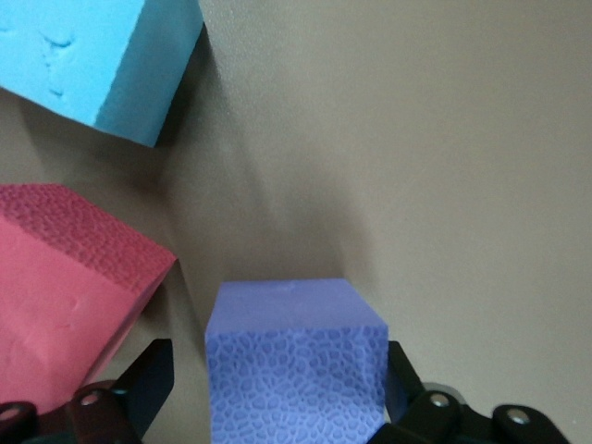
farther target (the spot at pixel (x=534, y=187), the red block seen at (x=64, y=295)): the spot at pixel (x=534, y=187)
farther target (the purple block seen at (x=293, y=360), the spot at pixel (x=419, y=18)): the spot at pixel (x=419, y=18)
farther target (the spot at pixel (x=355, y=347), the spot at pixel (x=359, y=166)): the spot at pixel (x=359, y=166)
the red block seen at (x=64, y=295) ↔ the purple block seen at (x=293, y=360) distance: 2.9 inches
